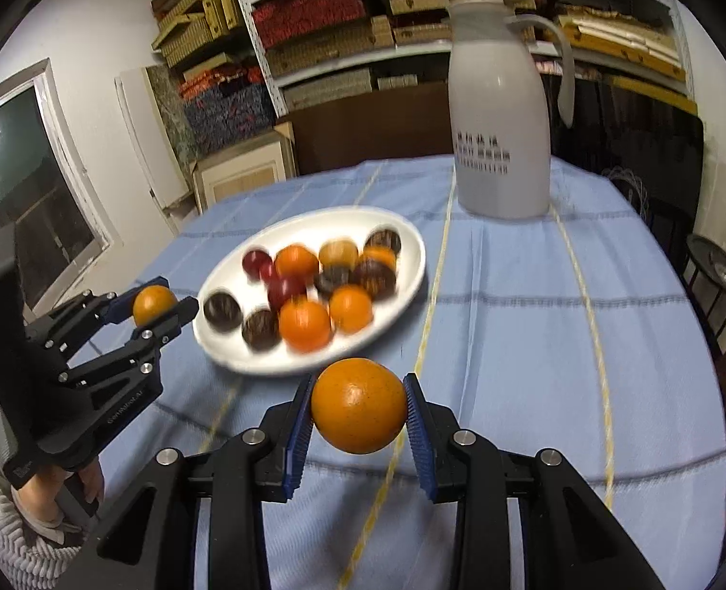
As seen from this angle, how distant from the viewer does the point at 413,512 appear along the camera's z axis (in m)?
0.144

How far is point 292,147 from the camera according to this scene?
1134 mm

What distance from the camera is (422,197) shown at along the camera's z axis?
1.456 feet

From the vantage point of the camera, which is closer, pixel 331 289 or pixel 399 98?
pixel 331 289

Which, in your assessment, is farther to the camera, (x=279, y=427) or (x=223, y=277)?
(x=223, y=277)

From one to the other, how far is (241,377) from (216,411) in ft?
0.136

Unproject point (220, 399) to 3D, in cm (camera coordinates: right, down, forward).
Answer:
(-13.5, 9.7, 24.3)

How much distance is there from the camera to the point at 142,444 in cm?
21.3

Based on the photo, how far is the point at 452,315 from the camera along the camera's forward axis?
25.6 cm

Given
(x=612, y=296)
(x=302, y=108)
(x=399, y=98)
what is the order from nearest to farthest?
1. (x=612, y=296)
2. (x=399, y=98)
3. (x=302, y=108)

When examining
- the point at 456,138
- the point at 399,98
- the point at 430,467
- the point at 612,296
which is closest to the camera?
the point at 430,467

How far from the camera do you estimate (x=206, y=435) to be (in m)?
0.215

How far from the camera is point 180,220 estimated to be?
134.3 cm

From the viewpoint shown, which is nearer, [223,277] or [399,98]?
[223,277]

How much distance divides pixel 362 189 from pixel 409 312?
1.079ft

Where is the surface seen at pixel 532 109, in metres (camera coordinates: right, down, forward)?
(0.199, -0.221, 0.254)

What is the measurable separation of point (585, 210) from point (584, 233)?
2.66 inches

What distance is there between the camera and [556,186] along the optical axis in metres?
0.388

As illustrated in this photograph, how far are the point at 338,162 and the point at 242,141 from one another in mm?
493

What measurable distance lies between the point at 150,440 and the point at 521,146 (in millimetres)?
523

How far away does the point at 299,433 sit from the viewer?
8.3 cm

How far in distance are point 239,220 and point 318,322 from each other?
439 millimetres

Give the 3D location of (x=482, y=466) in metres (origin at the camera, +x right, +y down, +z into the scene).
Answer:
(0.030, 0.043, 0.061)
